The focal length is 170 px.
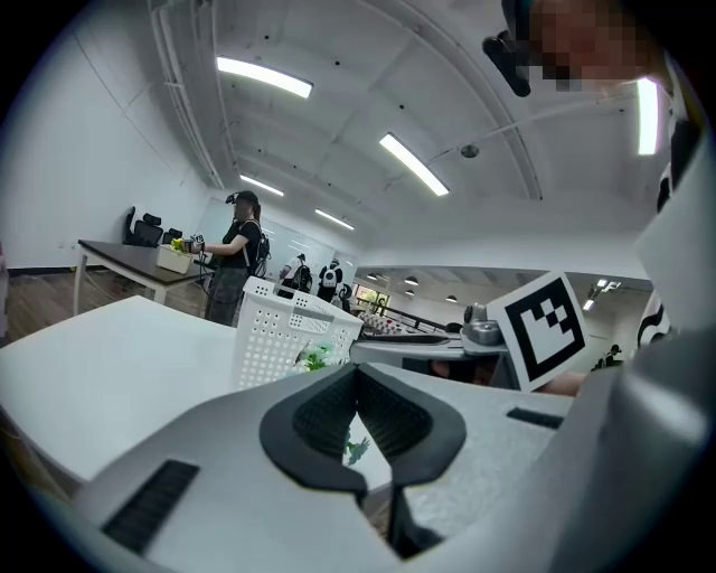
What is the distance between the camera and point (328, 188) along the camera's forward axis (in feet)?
14.689

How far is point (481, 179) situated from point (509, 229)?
40.21 inches

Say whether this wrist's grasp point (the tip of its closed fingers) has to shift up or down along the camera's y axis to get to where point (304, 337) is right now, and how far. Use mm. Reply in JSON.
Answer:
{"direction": "down", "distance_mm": 46}

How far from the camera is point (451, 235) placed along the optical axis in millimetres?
3320

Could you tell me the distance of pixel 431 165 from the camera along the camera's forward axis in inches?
100.75

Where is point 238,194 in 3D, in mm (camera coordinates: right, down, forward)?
(-991, -755, 1149)

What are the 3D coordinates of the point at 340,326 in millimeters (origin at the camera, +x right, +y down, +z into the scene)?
(-32, 85, 328)

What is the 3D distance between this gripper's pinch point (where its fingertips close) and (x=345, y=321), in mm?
223

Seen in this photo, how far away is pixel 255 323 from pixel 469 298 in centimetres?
688.2

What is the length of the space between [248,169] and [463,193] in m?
5.713

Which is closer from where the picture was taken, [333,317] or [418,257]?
[333,317]

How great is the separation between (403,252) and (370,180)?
2061mm

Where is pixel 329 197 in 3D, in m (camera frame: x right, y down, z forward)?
(-0.827, -2.624, 4.756)

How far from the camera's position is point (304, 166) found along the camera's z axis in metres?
3.798

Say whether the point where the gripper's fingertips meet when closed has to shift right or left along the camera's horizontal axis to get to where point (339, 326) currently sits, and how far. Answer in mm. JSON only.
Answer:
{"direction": "left", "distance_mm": 42}

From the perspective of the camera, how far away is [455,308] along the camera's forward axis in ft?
18.312

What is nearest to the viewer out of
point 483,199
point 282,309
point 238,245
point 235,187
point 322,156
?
point 282,309

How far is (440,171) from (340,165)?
2218 millimetres

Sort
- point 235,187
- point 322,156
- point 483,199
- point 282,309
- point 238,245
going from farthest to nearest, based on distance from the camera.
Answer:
point 235,187, point 322,156, point 483,199, point 238,245, point 282,309

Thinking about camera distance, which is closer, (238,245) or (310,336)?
(310,336)

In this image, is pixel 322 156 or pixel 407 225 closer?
pixel 322 156

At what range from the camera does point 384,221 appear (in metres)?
5.532

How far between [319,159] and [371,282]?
160.48 inches

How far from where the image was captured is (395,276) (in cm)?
564.4

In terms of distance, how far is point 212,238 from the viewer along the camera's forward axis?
3.917m

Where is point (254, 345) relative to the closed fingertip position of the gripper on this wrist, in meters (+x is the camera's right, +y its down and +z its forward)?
(-0.187, 0.055, 0.150)

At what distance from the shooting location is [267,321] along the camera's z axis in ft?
0.861
